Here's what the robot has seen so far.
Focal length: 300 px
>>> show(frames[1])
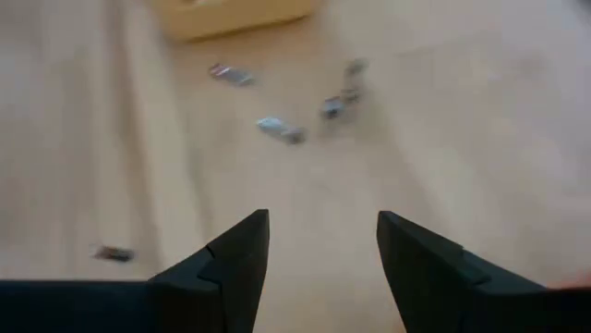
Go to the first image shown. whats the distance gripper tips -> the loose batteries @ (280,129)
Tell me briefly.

The distance from the fingertips to the loose batteries @ (280,129) is 7.3 in.

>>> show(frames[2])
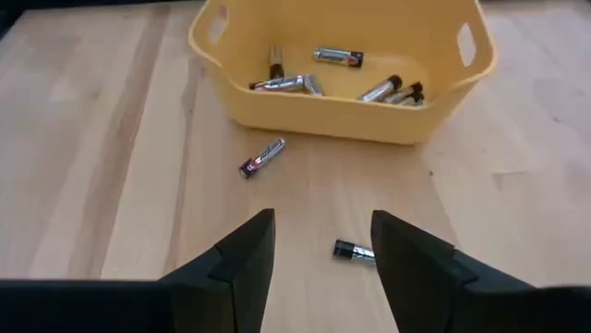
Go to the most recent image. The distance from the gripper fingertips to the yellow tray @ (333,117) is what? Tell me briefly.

The yellow tray @ (333,117) is located 4.9 in from the end effector's fingertips.

